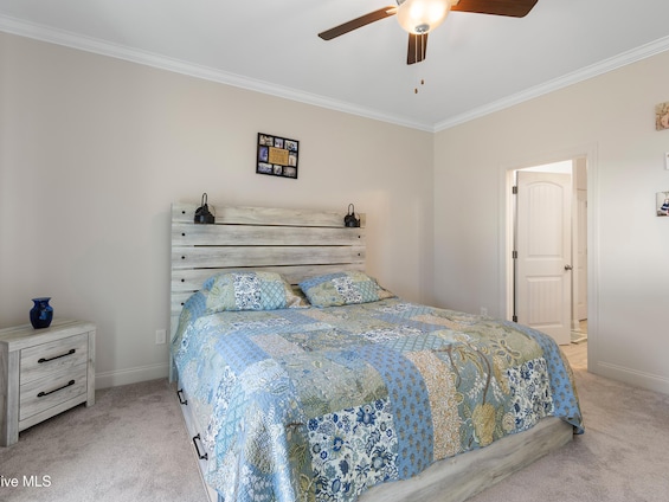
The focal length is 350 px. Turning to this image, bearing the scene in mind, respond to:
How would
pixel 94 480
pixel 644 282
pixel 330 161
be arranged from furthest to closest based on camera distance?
pixel 330 161, pixel 644 282, pixel 94 480

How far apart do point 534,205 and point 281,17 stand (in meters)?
3.20

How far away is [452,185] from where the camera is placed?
13.9ft

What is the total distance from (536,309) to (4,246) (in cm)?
477

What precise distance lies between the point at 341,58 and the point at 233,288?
1.99m

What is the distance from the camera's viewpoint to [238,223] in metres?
2.95

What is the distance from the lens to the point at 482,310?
12.9 ft

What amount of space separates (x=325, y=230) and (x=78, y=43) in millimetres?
2377

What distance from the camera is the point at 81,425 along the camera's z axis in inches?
80.1

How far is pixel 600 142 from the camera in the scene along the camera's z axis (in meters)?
3.01

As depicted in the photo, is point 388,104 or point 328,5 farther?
point 388,104

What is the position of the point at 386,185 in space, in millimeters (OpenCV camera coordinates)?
(590, -754, 4016)

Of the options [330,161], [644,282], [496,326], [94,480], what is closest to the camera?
[94,480]

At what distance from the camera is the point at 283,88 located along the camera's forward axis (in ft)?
10.7

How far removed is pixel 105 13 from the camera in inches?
86.9

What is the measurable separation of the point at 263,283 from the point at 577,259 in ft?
15.2

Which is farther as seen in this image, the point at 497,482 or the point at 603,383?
the point at 603,383

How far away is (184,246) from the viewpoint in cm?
271

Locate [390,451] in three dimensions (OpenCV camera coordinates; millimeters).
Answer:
(208, 758, 1324)

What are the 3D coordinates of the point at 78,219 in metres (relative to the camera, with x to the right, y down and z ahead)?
(-1.86, -0.23, 2.47)

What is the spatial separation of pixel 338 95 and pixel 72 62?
7.13ft

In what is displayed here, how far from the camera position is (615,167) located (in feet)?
9.62

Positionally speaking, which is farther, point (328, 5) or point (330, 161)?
point (330, 161)
